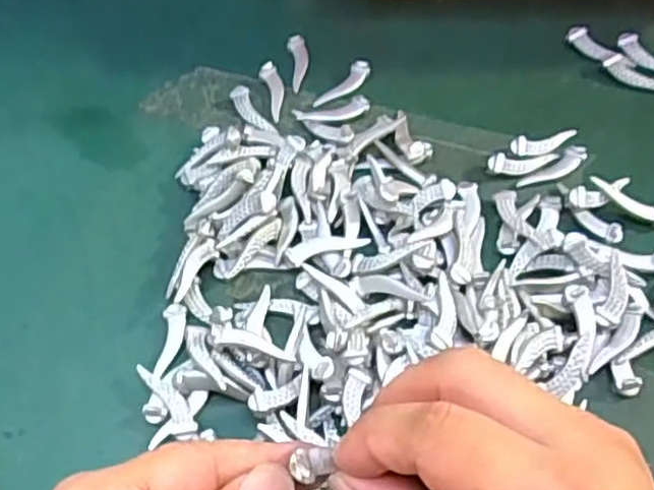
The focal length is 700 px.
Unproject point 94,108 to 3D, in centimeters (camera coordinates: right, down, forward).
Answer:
(-13.0, -7.6, 38.7)

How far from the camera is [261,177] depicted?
13.29 inches

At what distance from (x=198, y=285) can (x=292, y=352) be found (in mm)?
57

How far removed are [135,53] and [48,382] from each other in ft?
0.67

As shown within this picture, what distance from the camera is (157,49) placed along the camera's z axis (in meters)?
0.41

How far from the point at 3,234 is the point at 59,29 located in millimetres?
151

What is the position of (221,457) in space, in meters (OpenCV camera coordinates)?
(-0.031, 0.063, 0.208)

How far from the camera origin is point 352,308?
0.31 metres

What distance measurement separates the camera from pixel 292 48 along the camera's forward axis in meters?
0.40

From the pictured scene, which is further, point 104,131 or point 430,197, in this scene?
point 104,131

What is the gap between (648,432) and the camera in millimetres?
291

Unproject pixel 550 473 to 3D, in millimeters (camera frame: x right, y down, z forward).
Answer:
(53, 54, 171)

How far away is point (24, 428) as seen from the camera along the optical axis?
28.8cm

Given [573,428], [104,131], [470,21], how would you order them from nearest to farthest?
[573,428] → [104,131] → [470,21]

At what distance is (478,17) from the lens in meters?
0.42

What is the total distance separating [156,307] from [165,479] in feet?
0.42

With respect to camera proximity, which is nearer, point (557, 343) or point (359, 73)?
point (557, 343)

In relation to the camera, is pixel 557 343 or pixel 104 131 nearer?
pixel 557 343

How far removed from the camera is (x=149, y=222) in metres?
0.34

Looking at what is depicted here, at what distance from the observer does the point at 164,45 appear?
1.345ft

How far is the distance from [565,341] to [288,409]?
118mm

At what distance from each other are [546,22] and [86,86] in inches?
10.48

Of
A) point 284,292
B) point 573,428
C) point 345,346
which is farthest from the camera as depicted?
point 284,292
